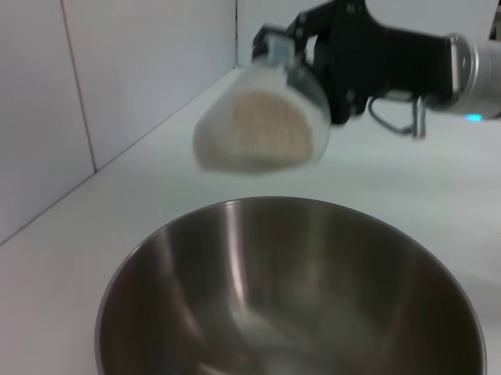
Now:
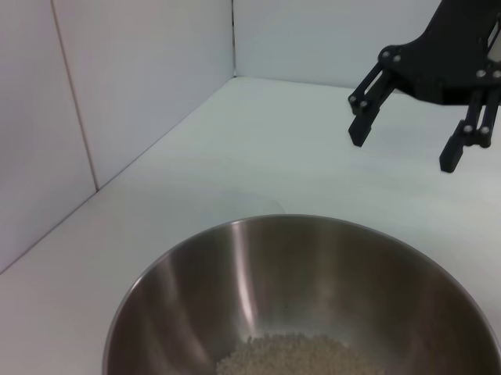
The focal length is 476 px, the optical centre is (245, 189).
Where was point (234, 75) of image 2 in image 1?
[235, 66]
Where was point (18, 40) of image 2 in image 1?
[25, 18]
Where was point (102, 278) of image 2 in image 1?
[98, 254]
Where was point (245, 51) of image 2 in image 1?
[245, 45]
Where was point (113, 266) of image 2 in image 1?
[110, 244]
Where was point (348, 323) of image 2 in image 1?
[335, 303]
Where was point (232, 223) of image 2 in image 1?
[227, 203]
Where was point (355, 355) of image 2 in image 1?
[339, 332]
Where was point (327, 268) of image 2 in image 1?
[317, 249]
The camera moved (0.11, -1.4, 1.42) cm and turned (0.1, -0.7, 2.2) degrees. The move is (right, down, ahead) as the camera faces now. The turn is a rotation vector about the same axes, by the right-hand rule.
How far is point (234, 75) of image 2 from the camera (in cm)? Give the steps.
In image 1: (235, 66)
Lens distortion: small
Corrected for the turn = (235, 66) rotated by (-0.1, 0.7, -2.2) degrees = (236, 67)
Disparity in y = 67 − 75 = -8 px, too small to triangulate
Estimated depth ≈ 85.3 cm
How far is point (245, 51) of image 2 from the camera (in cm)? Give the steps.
In image 1: (245, 45)
Lens distortion: small
Corrected for the turn = (245, 45) rotated by (-0.1, 0.7, -2.2) degrees = (245, 46)
Disparity in y = 46 − 51 = -5 px, too small to triangulate
Estimated depth ≈ 82.5 cm
